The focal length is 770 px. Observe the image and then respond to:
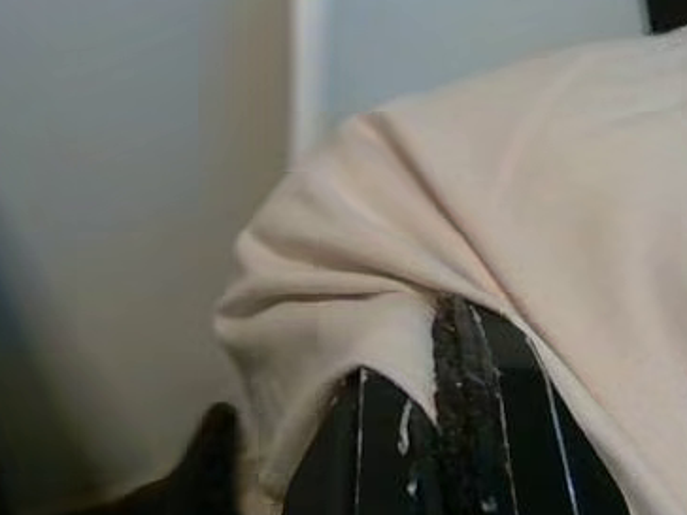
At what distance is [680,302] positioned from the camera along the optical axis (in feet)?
0.347

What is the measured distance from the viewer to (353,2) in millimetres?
357

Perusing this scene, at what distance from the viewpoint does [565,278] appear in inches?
4.45

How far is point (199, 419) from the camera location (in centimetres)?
84.8

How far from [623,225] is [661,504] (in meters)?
0.046

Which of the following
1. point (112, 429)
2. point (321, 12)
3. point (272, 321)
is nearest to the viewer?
point (272, 321)

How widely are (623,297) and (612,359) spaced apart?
0.011 metres

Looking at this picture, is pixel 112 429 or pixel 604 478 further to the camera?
pixel 112 429

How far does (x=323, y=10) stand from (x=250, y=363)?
24.8cm

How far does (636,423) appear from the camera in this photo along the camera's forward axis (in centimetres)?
9.5

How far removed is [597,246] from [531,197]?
0.049 ft

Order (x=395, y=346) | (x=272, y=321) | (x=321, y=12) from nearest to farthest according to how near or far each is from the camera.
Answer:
(x=395, y=346)
(x=272, y=321)
(x=321, y=12)

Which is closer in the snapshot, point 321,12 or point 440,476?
point 440,476

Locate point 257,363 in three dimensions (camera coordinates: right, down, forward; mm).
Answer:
(-15, 18, 133)

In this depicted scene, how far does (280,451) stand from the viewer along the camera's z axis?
0.384 ft

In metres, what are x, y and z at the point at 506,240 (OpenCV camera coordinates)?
(0.025, -0.003, 0.120)

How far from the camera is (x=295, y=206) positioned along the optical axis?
14.4cm

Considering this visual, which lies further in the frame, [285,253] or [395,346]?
[285,253]

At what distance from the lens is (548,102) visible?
14.6 cm

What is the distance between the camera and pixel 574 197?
4.93 inches

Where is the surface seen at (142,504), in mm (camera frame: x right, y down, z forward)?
(-213, 260, 819)

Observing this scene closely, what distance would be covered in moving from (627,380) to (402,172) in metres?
0.056

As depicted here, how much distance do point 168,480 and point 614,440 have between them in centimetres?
76.7
